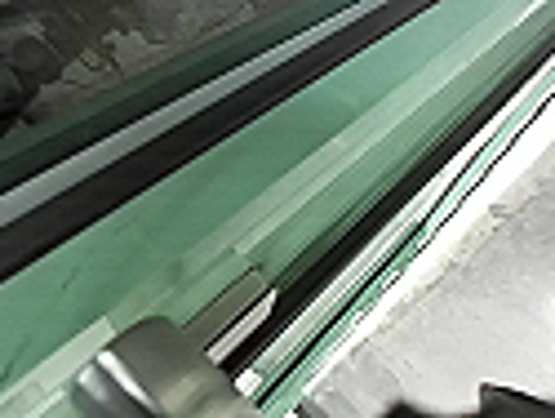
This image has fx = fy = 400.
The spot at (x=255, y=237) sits 17.2 cm from the camera.
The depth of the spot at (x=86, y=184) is 14.6 cm.
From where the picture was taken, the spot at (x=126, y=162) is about 15.2 cm away.
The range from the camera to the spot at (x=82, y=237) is 13.6 cm.
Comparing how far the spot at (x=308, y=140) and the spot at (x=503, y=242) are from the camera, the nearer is the spot at (x=308, y=140).
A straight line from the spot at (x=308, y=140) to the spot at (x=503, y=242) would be 107.8 cm long.
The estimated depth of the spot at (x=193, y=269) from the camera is 16.0 cm.
